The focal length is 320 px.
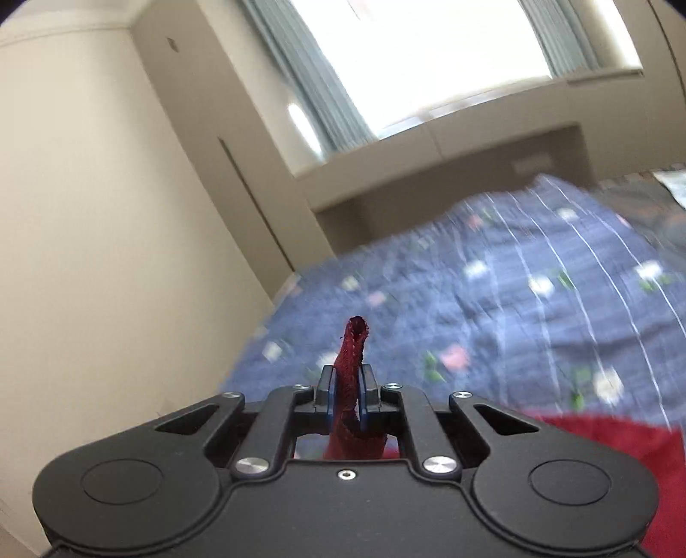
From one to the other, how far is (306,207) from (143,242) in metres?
0.837

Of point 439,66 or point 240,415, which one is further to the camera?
point 439,66

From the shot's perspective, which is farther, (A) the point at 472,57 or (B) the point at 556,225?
(A) the point at 472,57

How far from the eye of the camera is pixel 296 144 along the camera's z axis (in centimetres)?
160.6

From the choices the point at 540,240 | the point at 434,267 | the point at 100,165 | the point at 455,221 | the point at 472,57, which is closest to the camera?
the point at 540,240

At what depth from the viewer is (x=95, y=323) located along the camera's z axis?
3.290 feet

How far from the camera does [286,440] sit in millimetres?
67

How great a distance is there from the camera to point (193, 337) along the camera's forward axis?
1439mm

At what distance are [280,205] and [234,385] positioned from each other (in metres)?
1.139

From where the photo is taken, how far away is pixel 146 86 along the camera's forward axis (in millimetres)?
1322

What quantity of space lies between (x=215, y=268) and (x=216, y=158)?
61.2 cm

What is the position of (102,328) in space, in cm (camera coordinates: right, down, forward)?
(-100.9, 13.5, 102.7)

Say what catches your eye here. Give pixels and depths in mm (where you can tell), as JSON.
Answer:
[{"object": "bright window", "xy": [428, 56]}, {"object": "quilt", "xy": [515, 300], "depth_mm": 489}]

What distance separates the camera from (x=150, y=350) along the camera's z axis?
1.212m

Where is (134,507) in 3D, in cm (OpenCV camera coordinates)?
(-3.7, 3.6, 3.7)

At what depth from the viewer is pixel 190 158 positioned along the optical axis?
5.202 feet

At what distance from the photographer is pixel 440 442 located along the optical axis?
0.210 feet
